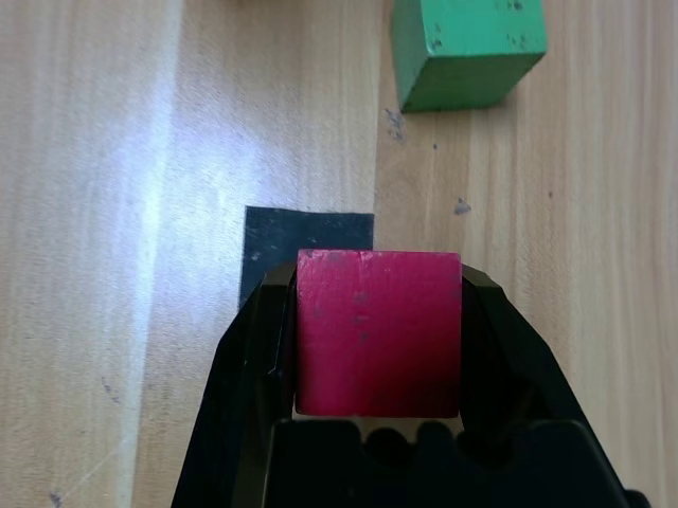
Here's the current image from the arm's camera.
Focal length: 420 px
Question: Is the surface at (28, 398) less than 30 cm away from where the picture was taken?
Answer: Yes

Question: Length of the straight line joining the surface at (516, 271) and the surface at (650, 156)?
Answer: ~8.0 cm

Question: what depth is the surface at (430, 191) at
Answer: ~16.8 cm

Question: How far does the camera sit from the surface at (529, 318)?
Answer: ~16.4 cm

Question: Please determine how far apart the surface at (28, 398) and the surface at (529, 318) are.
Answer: ~18.7 cm

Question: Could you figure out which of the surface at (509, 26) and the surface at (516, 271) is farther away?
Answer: The surface at (516, 271)

